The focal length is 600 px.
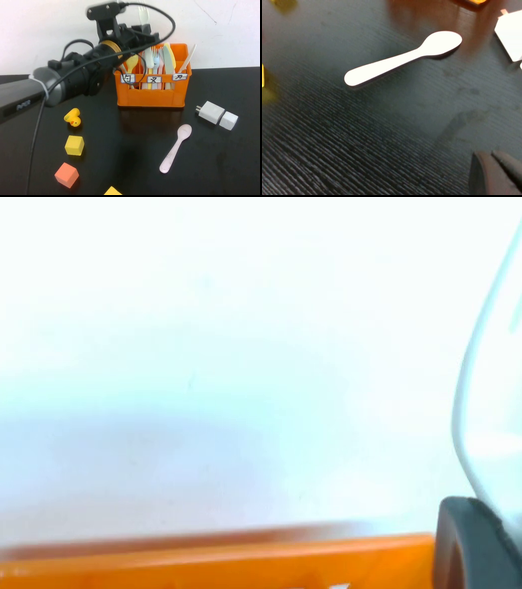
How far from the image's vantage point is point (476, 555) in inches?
3.47

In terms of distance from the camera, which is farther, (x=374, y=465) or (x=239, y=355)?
(x=374, y=465)

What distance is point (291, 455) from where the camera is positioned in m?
0.310

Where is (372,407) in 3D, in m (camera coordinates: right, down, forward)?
(0.059, 0.008, 0.317)

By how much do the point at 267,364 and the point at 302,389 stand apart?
0.025 metres

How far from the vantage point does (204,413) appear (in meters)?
0.276

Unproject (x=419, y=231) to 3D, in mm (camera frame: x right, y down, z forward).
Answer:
(81, -83, 311)

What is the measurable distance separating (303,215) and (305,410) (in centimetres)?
9.3

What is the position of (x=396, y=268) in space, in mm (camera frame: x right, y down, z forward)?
(69, -63, 309)

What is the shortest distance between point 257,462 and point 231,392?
0.045 metres

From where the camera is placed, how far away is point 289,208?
0.928 feet

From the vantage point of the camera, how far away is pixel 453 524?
10.0cm

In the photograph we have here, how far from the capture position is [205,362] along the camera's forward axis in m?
0.267

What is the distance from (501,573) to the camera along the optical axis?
0.083m

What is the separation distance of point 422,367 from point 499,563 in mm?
241

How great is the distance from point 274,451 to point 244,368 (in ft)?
0.172

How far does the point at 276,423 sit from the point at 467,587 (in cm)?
21.8

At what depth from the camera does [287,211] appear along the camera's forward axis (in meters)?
0.282

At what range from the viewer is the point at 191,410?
27.2cm
